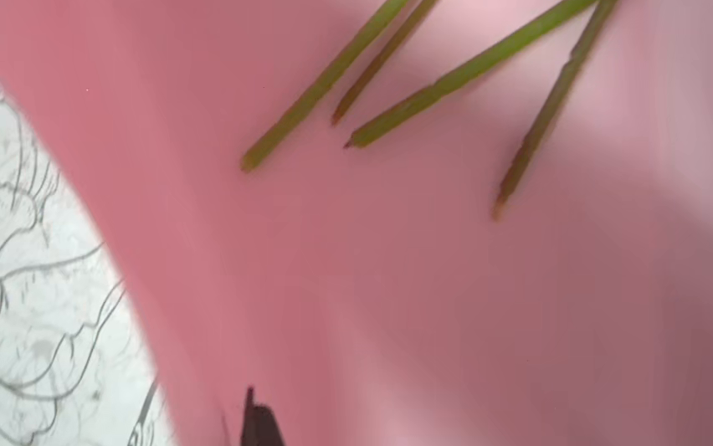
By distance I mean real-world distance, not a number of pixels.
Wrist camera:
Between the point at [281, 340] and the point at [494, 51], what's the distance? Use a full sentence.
The 3D distance between the point at [281, 340] and the point at [494, 51] comes to 10.7cm.
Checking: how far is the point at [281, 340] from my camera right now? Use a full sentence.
The point at [281, 340] has a depth from the camera of 18.5cm.
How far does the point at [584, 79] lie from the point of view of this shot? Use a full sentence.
The point at [584, 79] lies at roughly 18.2cm from the camera.
